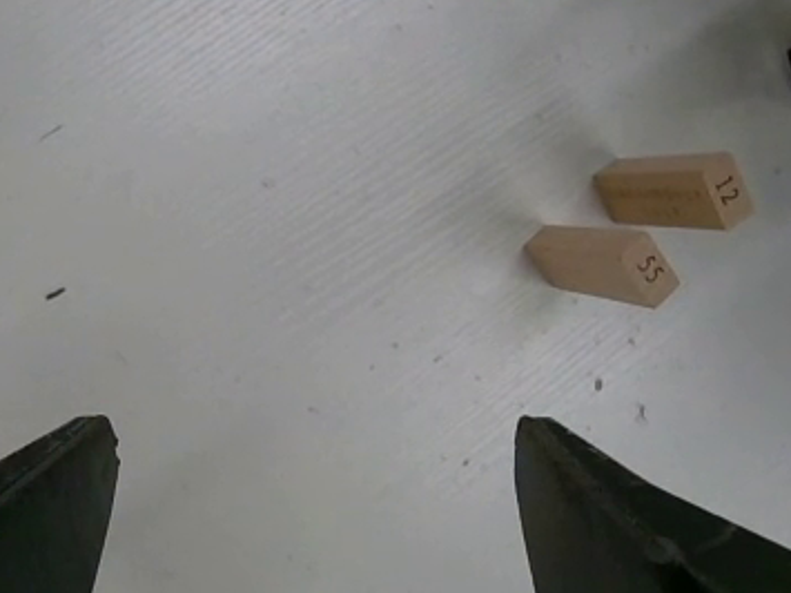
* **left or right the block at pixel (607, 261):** Right
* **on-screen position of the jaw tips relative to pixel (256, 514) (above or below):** Above
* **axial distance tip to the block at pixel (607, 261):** 14 cm
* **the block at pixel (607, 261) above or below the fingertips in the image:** Above
